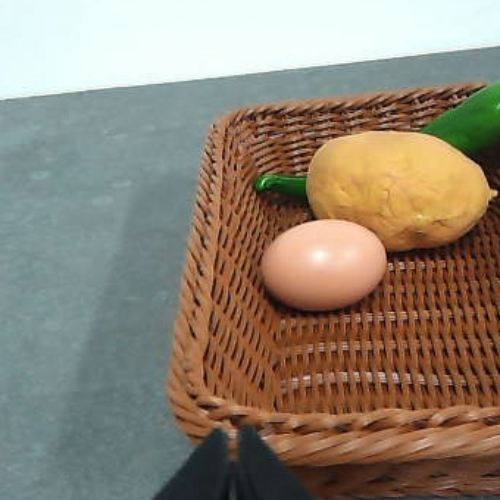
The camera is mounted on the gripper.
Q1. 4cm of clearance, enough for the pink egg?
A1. no

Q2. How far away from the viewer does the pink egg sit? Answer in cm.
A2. about 30.4cm

